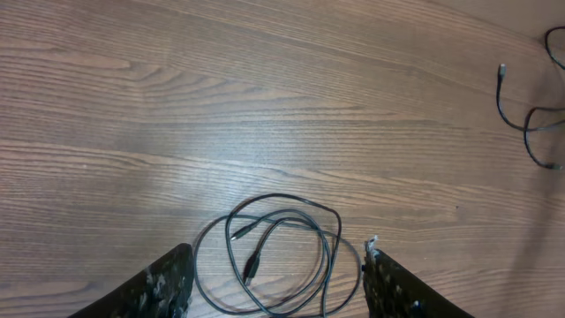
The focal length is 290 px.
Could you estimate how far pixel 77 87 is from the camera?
36.5cm

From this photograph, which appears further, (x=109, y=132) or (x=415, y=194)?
(x=415, y=194)

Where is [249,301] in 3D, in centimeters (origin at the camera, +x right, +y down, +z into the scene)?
(-4.9, 20.4, 41.0)

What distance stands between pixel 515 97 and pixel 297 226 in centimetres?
60.7

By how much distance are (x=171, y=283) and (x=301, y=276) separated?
0.396m

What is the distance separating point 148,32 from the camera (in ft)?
1.316

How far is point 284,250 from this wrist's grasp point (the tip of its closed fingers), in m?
0.355

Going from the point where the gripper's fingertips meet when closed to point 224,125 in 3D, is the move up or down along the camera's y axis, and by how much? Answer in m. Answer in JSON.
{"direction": "up", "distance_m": 0.083}

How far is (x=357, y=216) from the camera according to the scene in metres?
0.483

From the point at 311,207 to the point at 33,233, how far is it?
1.182ft

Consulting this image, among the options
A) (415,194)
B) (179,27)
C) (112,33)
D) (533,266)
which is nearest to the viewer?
(112,33)

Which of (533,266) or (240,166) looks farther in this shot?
(533,266)

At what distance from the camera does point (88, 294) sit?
34.7 cm

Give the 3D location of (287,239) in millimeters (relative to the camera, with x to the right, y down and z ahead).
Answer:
(6, 122, 438)

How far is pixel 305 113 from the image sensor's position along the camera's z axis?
47.0 cm

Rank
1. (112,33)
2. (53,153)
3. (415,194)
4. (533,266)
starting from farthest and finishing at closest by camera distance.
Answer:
(533,266) > (415,194) > (112,33) > (53,153)

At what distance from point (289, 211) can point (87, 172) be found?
27.6 centimetres

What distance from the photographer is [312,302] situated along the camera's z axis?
442 millimetres

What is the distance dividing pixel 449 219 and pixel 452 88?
10.51 inches

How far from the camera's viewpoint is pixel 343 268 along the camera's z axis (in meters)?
0.465

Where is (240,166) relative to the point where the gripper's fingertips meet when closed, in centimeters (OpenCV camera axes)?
(-6.3, -2.3, 33.0)

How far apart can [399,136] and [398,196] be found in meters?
0.111

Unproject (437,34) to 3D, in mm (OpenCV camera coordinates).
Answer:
(320, -259, 591)

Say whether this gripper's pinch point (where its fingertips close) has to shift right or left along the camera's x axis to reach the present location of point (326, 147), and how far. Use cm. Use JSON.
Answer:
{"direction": "right", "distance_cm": 7.1}

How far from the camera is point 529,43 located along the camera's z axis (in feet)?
2.276

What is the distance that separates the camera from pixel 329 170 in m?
0.474

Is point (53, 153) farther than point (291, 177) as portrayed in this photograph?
No
